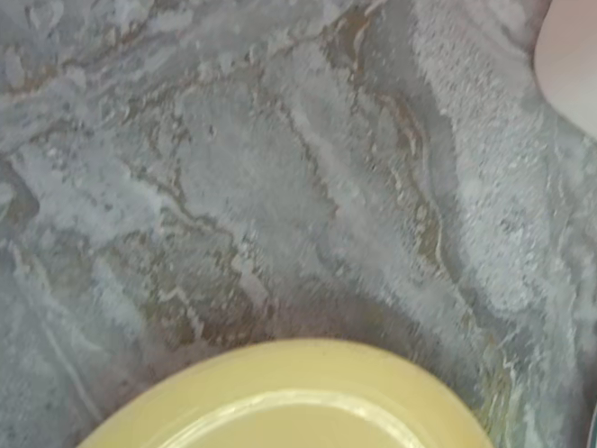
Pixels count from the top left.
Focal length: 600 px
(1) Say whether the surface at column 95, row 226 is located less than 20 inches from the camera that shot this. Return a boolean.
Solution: true
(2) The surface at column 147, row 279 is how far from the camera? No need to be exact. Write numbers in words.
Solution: eleven inches
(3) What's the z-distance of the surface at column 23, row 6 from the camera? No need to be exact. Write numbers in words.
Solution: eleven inches
